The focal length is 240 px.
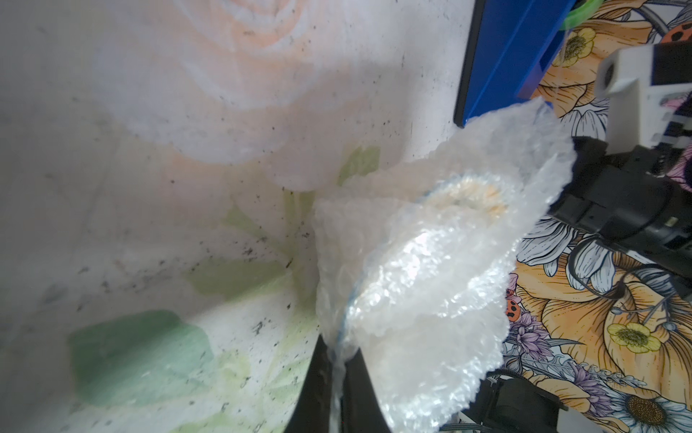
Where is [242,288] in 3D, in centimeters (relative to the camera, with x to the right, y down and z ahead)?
(-3.9, 3.0, 9.9)

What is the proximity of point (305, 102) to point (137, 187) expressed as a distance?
63mm

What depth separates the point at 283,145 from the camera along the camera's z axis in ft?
0.32

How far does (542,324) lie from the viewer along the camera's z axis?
585mm

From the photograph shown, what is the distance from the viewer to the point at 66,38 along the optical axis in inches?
2.02

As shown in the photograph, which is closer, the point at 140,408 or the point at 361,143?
the point at 140,408

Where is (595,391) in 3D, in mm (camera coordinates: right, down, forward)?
(582, 384, 547)

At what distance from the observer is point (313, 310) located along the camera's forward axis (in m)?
0.13

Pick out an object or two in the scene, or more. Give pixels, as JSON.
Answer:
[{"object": "bubble wrap", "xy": [431, 280]}]

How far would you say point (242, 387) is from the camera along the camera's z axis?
4.38 inches

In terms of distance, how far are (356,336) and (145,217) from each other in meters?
0.07

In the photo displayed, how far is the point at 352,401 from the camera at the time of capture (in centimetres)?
6.4

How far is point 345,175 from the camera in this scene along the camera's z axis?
126 mm

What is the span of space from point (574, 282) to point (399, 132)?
0.64m

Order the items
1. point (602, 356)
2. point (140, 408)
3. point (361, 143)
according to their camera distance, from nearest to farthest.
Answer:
point (140, 408) < point (361, 143) < point (602, 356)

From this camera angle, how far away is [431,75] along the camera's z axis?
0.17 meters

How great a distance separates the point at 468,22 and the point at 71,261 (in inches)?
10.49

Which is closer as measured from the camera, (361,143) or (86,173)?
(86,173)
